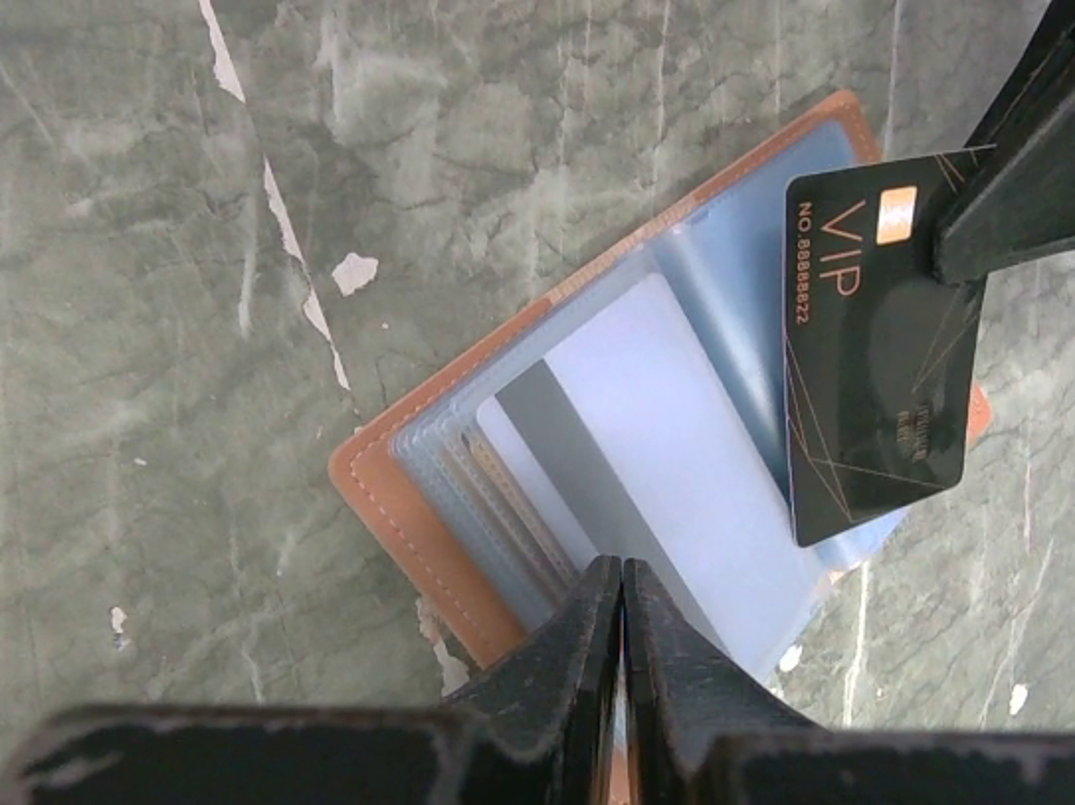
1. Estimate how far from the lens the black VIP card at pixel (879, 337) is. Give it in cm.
Approximately 17.5cm
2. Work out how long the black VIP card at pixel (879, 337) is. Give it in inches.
Approximately 3.2in
